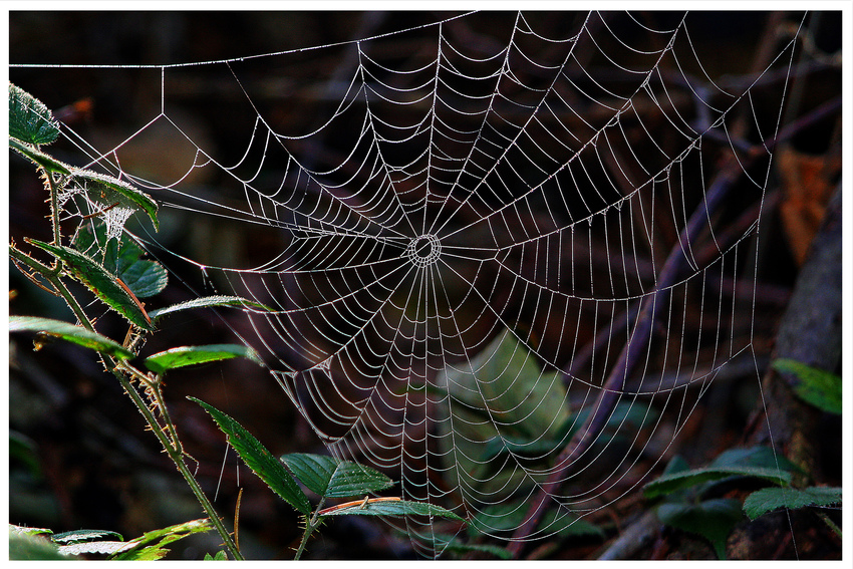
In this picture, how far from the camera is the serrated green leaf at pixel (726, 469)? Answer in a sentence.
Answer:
That's 357 mm.
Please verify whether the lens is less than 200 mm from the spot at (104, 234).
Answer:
no
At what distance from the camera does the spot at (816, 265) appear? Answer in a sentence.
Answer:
The camera is 486 mm from the spot at (816, 265).
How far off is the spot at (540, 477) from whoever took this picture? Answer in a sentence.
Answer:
Its depth is about 446 mm.
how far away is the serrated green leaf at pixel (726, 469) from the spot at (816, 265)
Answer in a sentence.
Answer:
It's about 189 mm.
